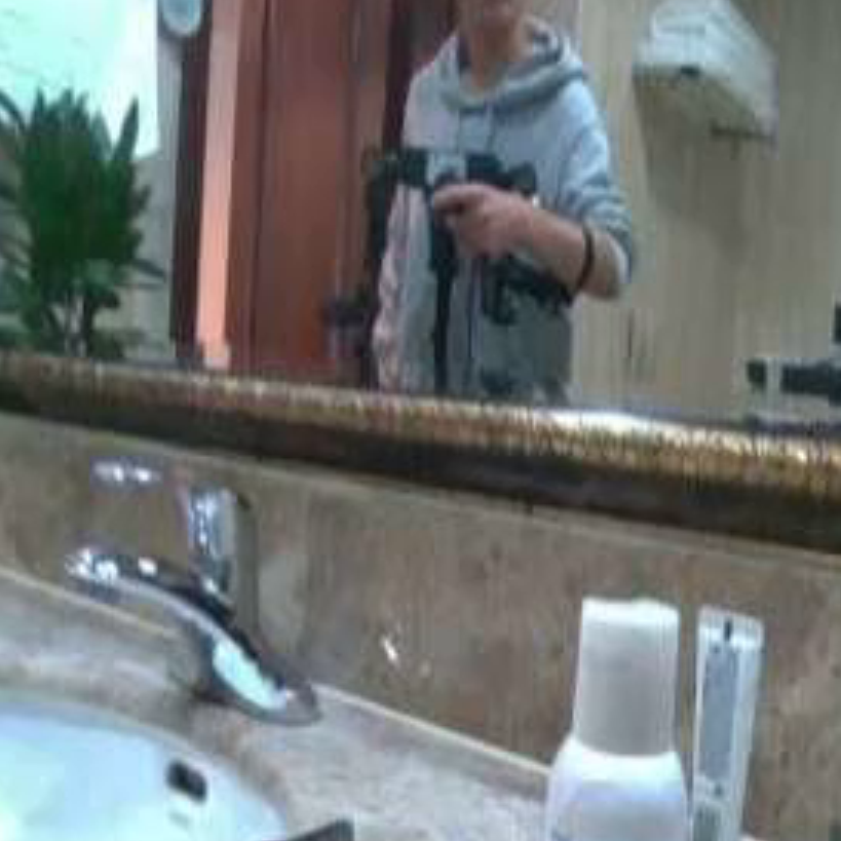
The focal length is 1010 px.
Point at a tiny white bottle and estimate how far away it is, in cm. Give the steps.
Position in the image: (617, 799)
Edge pixels: (550, 778), (685, 785)
Apparent span = √((685 - 550)² + (785 - 778)²) = 135 px
Physical span ≈ 3.6 cm
Distance = focal length × physical span / apparent span = 1010 × 3.6 / 135 = 26.9 cm
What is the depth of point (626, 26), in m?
2.56
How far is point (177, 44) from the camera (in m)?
1.78
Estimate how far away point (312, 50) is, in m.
2.65
